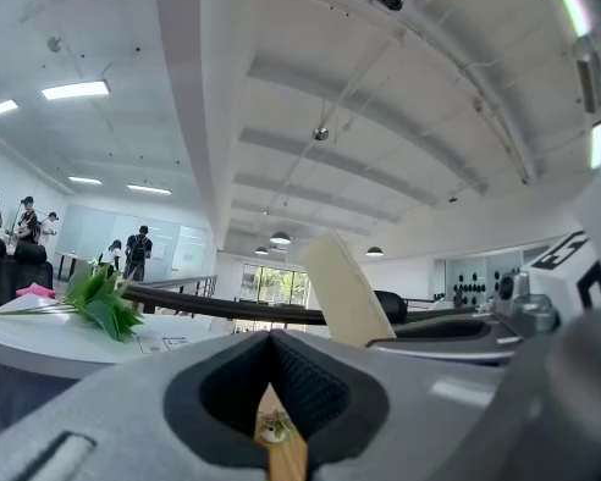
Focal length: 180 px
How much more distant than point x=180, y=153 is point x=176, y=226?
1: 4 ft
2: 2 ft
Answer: 1
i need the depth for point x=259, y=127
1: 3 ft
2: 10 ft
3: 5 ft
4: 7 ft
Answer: 2
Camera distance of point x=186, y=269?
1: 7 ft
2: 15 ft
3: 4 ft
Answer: 2
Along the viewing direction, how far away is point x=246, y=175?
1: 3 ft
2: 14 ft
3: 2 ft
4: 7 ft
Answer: 2
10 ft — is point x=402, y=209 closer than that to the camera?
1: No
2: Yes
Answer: 1
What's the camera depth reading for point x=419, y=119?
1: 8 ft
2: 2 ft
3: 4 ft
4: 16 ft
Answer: 1
